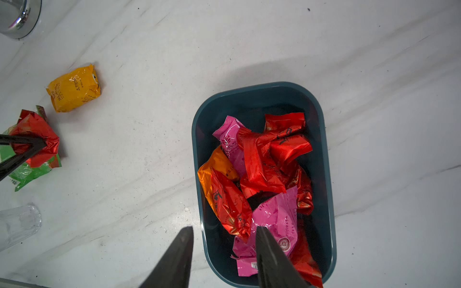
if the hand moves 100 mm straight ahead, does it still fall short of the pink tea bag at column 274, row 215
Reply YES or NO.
NO

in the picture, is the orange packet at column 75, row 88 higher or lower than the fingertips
In the picture, the orange packet at column 75, row 88 appears higher than the fingertips.

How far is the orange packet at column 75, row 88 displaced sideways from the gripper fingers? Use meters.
My estimate is 0.284 m to the left.

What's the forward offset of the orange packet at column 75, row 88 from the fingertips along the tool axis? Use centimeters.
24.9 cm more.

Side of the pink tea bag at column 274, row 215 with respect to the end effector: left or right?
My answer: right.

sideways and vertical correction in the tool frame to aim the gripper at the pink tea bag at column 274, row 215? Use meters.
Move 0.056 m to the right and 0.068 m down.

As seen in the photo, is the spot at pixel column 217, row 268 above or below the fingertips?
The spot at pixel column 217, row 268 appears below the fingertips in the photo.

